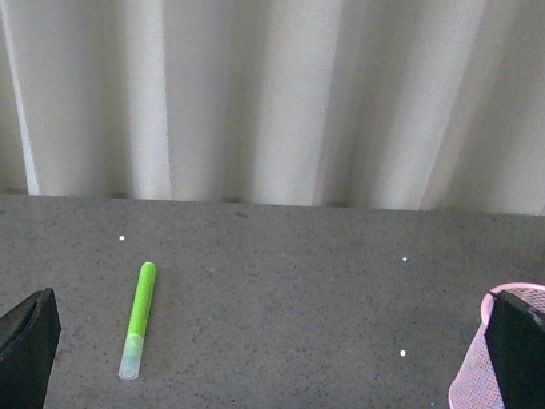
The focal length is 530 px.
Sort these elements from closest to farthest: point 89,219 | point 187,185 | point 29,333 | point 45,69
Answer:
point 29,333
point 45,69
point 89,219
point 187,185

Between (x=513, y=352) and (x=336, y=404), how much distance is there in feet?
1.162

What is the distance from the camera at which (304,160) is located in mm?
632

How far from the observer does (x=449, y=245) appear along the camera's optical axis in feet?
2.049

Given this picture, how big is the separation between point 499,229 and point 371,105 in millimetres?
213

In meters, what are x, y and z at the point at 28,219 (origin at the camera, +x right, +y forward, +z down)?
(-0.280, 0.586, 0.017)

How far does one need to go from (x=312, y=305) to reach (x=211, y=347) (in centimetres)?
11.1

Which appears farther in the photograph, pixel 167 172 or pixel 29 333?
pixel 167 172

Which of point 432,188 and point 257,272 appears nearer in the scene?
point 257,272

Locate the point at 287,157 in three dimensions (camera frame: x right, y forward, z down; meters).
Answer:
(0.016, 0.633, -0.055)

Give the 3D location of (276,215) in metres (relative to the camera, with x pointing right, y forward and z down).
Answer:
(0.004, 0.642, 0.013)

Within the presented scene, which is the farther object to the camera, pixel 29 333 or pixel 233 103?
pixel 233 103

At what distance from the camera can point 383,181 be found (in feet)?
2.235

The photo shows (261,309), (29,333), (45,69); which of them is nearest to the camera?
(29,333)

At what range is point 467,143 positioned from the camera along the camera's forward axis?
2.209ft

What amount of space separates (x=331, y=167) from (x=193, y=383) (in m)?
0.333

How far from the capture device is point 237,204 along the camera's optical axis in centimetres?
65.4

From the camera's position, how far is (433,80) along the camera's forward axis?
0.591 meters

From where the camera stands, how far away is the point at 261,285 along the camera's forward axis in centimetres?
53.1

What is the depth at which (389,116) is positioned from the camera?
0.644 m

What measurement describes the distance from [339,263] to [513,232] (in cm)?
23.5

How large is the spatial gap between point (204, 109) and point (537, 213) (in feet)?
1.443

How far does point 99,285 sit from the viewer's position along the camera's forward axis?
50.6cm
